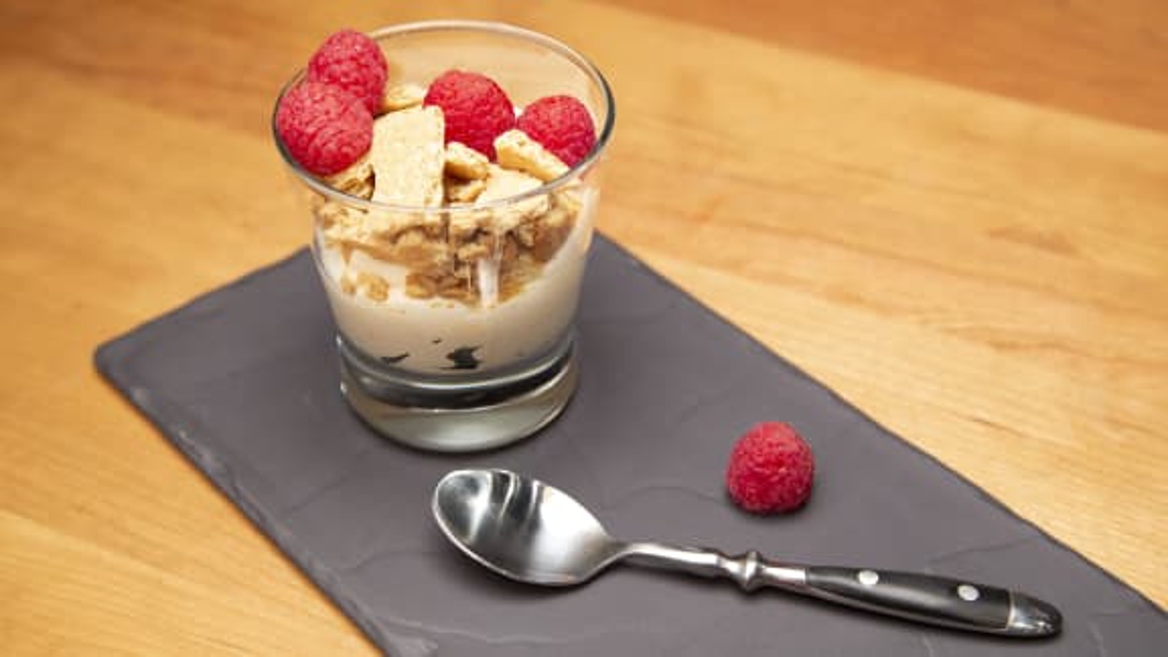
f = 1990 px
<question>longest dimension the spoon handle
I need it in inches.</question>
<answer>4.1</answer>
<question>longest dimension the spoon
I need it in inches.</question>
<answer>6.2</answer>
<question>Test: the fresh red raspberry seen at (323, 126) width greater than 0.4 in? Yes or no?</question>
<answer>yes</answer>
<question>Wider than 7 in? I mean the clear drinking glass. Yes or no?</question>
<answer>no</answer>
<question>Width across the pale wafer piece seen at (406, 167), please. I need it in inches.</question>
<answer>0.7</answer>
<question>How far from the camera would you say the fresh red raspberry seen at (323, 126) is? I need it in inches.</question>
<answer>19.2</answer>
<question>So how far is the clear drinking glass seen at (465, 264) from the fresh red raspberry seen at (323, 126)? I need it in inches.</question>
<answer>1.9</answer>
